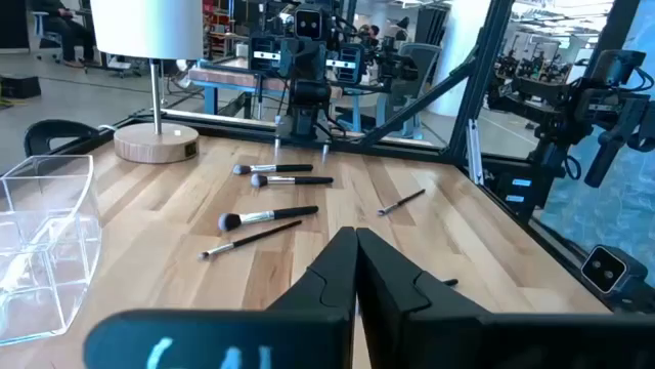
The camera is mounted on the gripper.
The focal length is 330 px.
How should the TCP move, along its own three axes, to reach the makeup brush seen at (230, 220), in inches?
The TCP reaches the makeup brush seen at (230, 220) after a tool-frame translation of 5.4 inches left, 5.0 inches down and 11.1 inches forward.

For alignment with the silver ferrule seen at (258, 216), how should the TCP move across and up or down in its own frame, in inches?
The alignment correction needed for the silver ferrule seen at (258, 216) in the gripper's frame is 4.2 inches left and 5.2 inches down.

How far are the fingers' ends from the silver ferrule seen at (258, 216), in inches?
The fingertips are 13.8 inches from the silver ferrule seen at (258, 216).

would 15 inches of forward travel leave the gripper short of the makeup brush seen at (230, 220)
no

